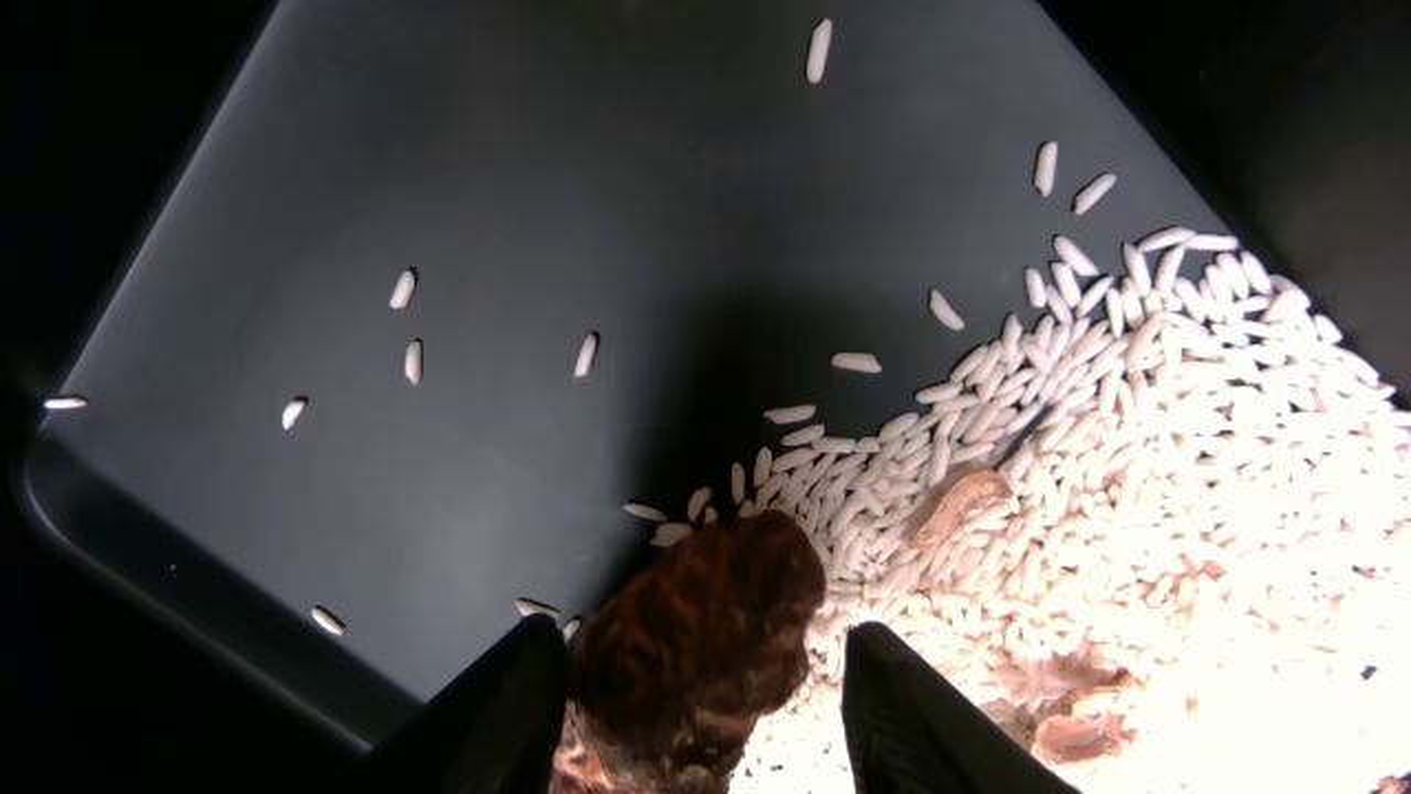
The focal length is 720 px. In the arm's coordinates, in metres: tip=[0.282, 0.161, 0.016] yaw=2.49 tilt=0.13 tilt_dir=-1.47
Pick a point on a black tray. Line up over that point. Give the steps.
Black tray: pixel (585, 155)
Spot straight below the gripper: (701, 652)
Error right in the picture ≈ -0.017 m
Error up in the picture ≈ 0.061 m
Picture right, in the arm's axes = (cos(yaw), sin(yaw)) = (cos(2.49), sin(2.49)) = (-0.795, 0.606)
Picture up, in the arm's axes = (-sin(yaw), cos(yaw)) = (-0.606, -0.795)
Move = error right * picture right + error up * picture up = -0.017 * (-0.795, 0.606) + 0.061 * (-0.606, -0.795) = (-0.023, -0.059) m
New position = tip + move = (0.282, 0.161) + (-0.023, -0.059) = (0.259, 0.102) m
Length of the move = sqrt((-0.023)^2 + (-0.059)^2) = 0.063 m
Lined up to begin with (within 0.02 m)? 0.063 >= 0.02, so no
